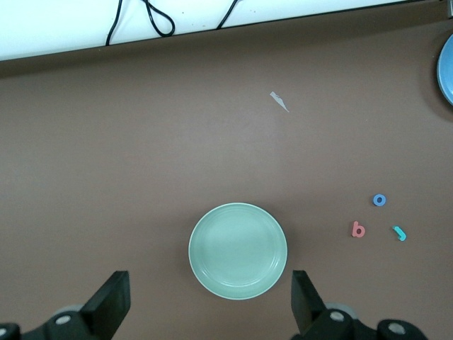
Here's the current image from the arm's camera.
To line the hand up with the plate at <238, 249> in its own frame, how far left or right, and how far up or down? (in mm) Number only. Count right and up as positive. [29, -132]
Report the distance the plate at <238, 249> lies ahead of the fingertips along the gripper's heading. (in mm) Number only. 395
